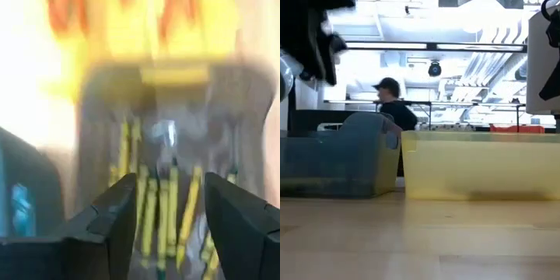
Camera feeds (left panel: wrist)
Prompt: How far laterally do the gripper fingers have to travel to be aligned with the yellow-green crayons at (188, 214)?
Options: 2.6 cm to the left | 2.6 cm to the right
Response: 2.6 cm to the right

Prompt: In the wrist camera's image, what's the vertical gap between the yellow-green crayons at (188, 214) and the gripper's pointing direction?
Options: 8.7 cm up | 8.7 cm down
Response: 8.7 cm down

Prompt: How far forward along the gripper's pointing direction does the yellow-green crayons at (188, 214) sit relative to the gripper's fingertips?
Options: 5.1 cm | 9.9 cm | 37.5 cm | 19.3 cm
Response: 9.9 cm

